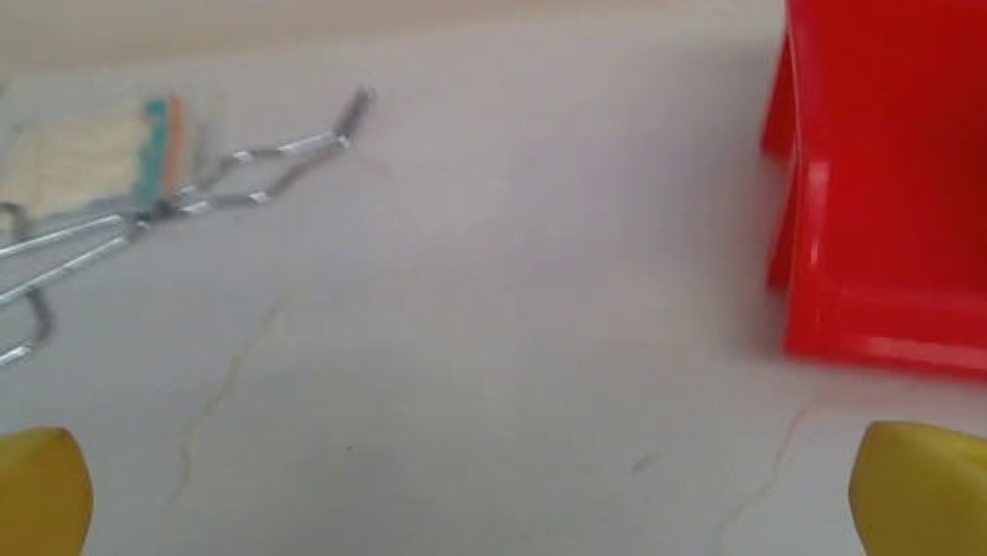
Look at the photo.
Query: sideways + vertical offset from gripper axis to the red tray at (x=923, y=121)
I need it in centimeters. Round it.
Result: right 23, down 6
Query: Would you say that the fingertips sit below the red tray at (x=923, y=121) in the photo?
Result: yes
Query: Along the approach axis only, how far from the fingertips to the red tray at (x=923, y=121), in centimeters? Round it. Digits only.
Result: 28
